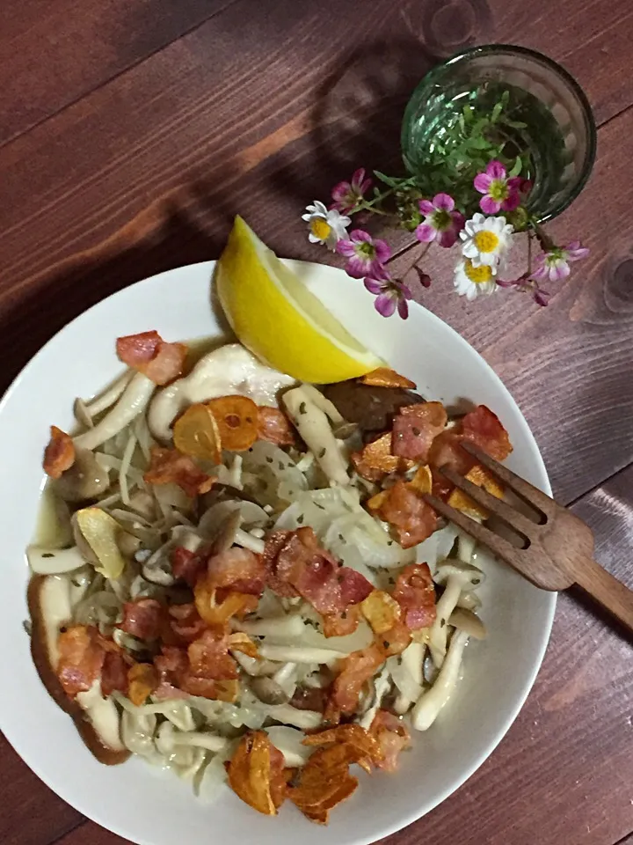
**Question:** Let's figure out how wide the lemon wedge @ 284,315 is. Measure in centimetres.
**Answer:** 3.1 centimetres

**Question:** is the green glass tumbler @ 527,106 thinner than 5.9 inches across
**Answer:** yes

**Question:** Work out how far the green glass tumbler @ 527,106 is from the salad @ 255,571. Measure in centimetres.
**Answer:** 20.7 centimetres

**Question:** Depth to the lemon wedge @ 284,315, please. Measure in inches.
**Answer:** 17.1 inches

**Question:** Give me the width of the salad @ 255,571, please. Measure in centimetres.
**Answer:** 17.3 centimetres

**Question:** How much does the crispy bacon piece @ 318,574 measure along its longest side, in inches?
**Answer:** 1.4 inches

